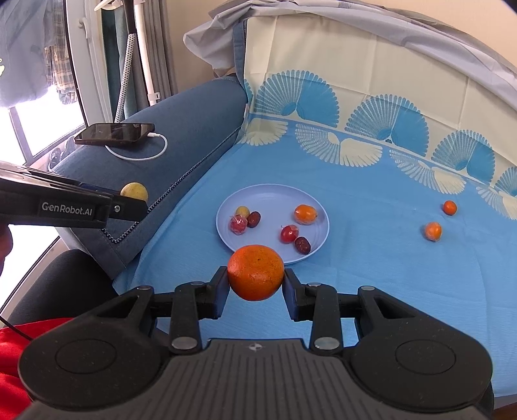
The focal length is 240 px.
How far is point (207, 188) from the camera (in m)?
0.511
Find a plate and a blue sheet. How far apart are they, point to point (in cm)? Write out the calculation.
Plate: at (275, 202), depth ≈ 47.9 cm
Blue sheet: at (460, 279), depth ≈ 32.5 cm
Gap in the image plane ≈ 37.9 cm
Depth gap = 47.9 - 32.5 = 15.4 cm
Straight-line distance = √(gap in the image plane² + depth gap²) = √(37.9² + 15.4²) = 40.9 cm
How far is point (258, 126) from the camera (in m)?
0.726
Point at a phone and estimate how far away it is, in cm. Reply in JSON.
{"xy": [103, 133], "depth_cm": 36.8}
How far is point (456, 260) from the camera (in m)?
0.357
